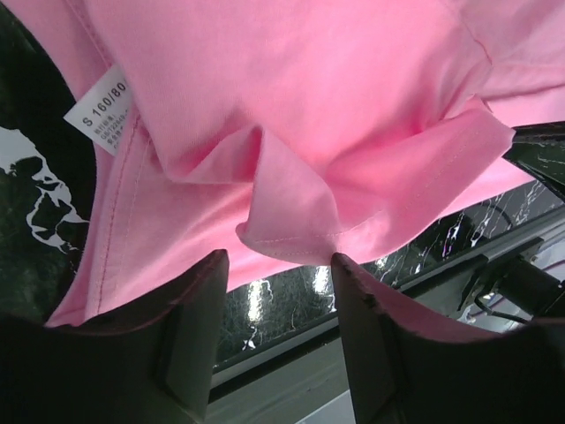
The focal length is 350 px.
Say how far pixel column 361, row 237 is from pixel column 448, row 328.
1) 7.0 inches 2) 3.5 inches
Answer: 2) 3.5 inches
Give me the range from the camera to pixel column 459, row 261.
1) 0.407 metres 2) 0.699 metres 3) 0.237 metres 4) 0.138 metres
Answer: 1) 0.407 metres
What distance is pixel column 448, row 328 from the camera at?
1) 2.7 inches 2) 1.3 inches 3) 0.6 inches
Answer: 1) 2.7 inches
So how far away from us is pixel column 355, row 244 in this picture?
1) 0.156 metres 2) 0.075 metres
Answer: 1) 0.156 metres
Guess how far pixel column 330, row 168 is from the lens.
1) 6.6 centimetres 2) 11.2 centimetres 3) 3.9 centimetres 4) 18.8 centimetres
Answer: 4) 18.8 centimetres
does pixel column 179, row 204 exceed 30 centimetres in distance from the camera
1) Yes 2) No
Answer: 2) No
